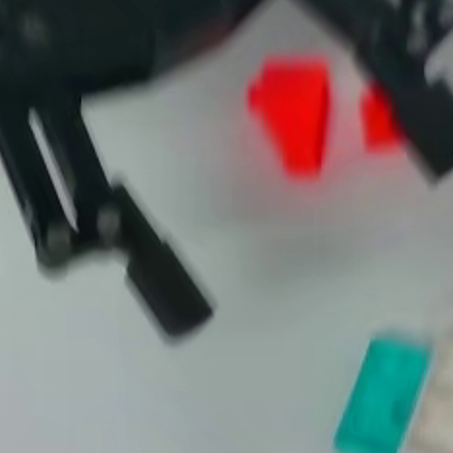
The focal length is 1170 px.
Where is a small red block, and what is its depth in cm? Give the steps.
Pixel: (289, 95)
Edges: (289, 60), (289, 173)
Size in pixels = 173 − 60 = 113 px
True size ≈ 3.1 cm
Distance = focal length × true size ÷ size in pixels = 1170 × 3.1 ÷ 113 = 32.1 cm
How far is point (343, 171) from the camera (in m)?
0.328
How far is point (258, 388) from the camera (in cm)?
30.3
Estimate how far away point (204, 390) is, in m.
0.306
